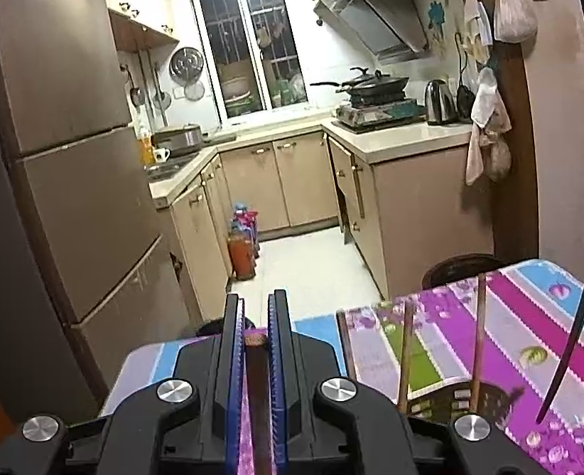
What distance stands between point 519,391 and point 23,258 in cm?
87.9

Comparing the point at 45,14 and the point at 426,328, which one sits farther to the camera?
the point at 45,14

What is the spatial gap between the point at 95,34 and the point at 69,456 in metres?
1.216

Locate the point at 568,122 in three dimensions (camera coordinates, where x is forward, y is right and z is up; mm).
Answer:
(1370, 1051, 395)

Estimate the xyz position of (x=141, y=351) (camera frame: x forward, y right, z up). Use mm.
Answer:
(729, -263, -208)

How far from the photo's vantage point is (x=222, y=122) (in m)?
3.480

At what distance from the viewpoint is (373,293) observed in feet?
7.436

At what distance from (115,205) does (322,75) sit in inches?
108.97

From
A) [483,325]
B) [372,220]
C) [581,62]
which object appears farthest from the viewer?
[372,220]

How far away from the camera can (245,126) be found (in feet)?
11.143

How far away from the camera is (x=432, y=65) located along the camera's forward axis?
2.078 meters

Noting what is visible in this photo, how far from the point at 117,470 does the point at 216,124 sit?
3573 mm

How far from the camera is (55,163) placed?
0.793 meters

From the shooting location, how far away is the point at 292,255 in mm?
3006

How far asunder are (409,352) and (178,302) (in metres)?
0.952

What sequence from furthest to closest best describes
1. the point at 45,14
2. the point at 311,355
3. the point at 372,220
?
1. the point at 372,220
2. the point at 45,14
3. the point at 311,355

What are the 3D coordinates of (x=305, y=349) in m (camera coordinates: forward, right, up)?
(0.099, 0.003, -0.026)

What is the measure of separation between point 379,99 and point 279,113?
1.472 m

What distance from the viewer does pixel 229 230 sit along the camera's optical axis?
2859mm

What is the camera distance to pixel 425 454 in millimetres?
72

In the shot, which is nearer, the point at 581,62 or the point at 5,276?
the point at 5,276

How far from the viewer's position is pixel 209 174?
2611 mm
